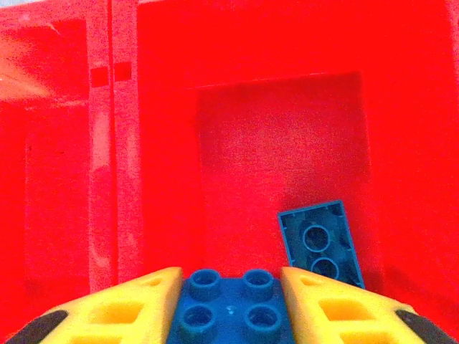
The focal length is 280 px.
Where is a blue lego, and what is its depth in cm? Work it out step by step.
Position in the image: (319, 246)
Opposite edges: (288, 258), (352, 242)
Span in the image = √((352 - 288)² + (258 - 242)²) = 66 px
Real span ≈ 3.1 cm
Distance = focal length · real span / span in the image = 280 · 3.1 / 66 = 13.2 cm
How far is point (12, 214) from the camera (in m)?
0.18
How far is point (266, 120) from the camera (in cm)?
16.7
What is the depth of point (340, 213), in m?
0.14
